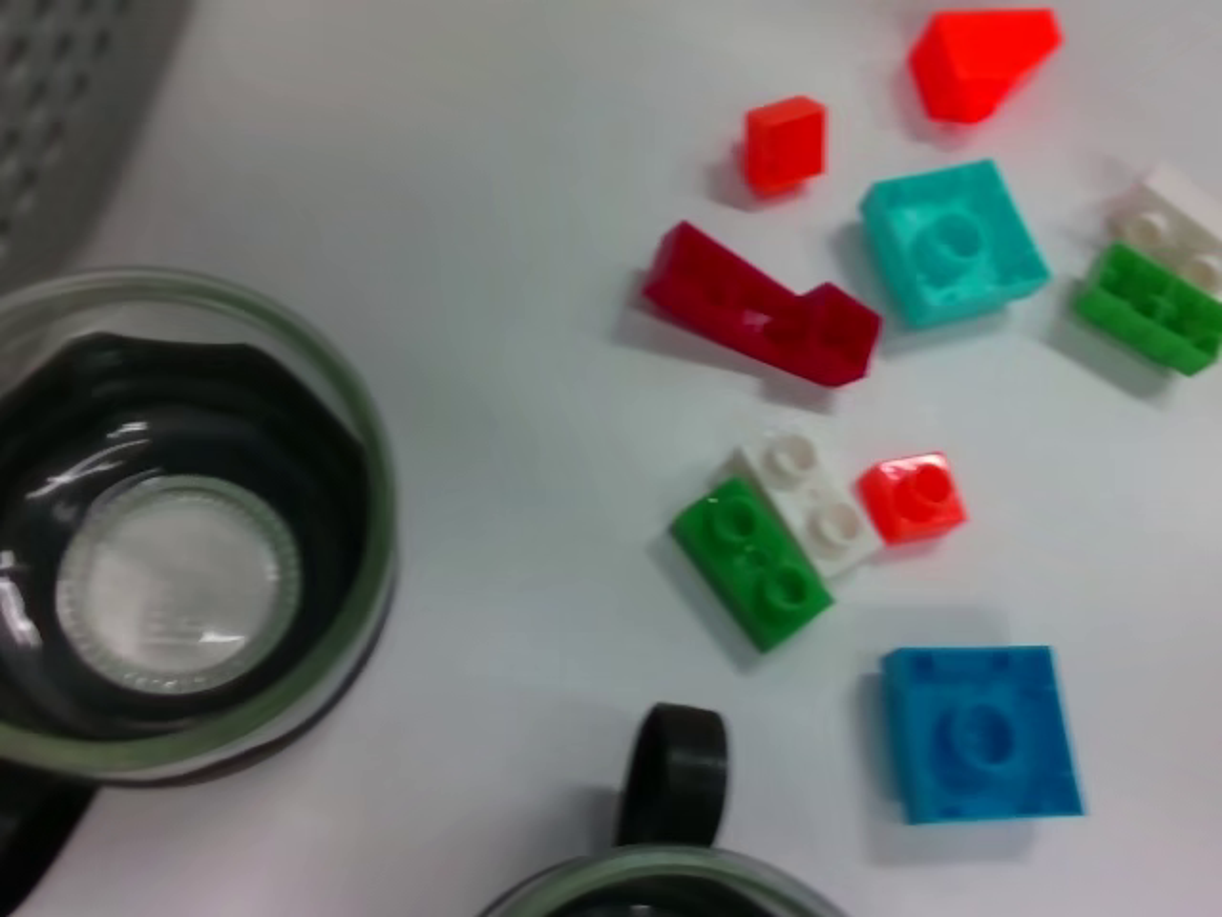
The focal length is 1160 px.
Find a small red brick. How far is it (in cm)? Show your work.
Pixel: (915, 497)
Opposite edges: (870, 515), (953, 481)
Apparent size = √((953 − 870)² + (515 − 481)²) = 90 px
Real size ≈ 1.8 cm
Depth = focal length × real size / apparent size = 1160 × 1.8 / 90 = 23.2 cm
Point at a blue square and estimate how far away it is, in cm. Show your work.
Pixel: (978, 730)
Opposite edges: (889, 738), (1065, 728)
Apparent size = √((1065 − 889)² + (738 − 728)²) = 176 px
Real size ≈ 3.3 cm
Depth = focal length × real size / apparent size = 1160 × 3.3 / 176 = 21.8 cm
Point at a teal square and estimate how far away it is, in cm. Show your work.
Pixel: (953, 237)
Opposite edges: (915, 177), (983, 313)
Apparent size = √((983 − 915)² + (313 − 177)²) = 152 px
Real size ≈ 3.3 cm
Depth = focal length × real size / apparent size = 1160 × 3.3 / 152 = 25.2 cm
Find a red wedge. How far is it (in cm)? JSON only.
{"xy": [978, 58], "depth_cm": 26.8}
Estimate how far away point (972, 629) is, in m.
0.236
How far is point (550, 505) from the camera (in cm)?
22.7
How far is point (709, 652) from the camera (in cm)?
22.4
